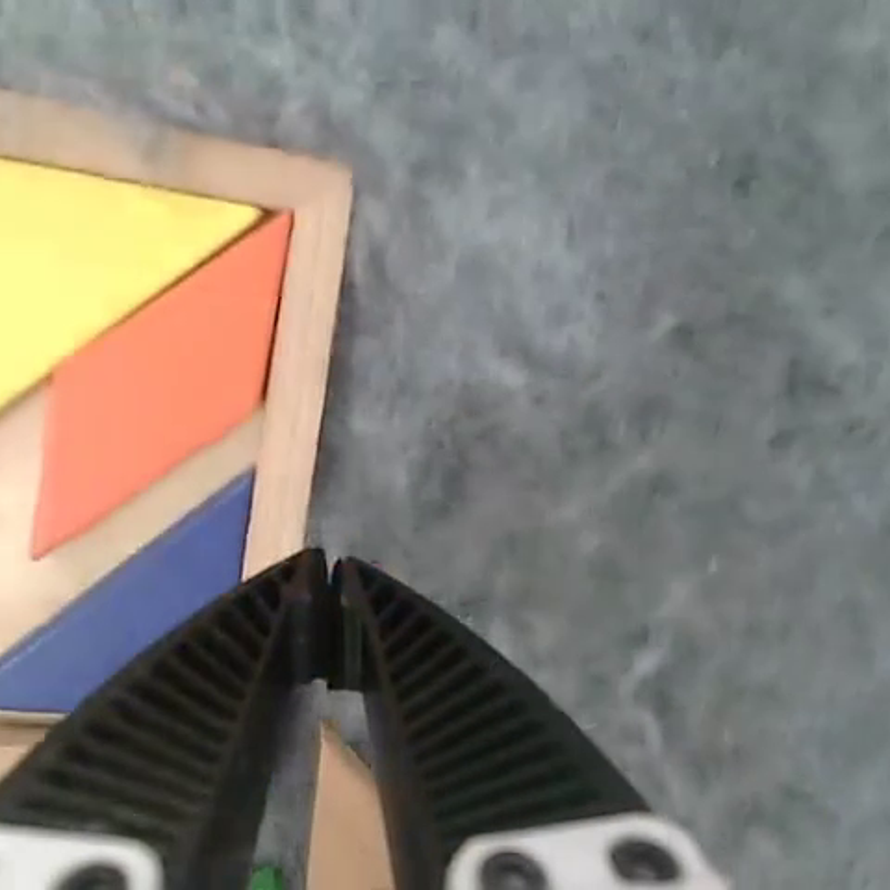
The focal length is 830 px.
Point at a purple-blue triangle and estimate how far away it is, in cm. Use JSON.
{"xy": [121, 610], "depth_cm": 15.8}
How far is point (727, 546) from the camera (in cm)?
18.3
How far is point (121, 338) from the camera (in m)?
0.151
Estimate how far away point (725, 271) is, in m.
0.174
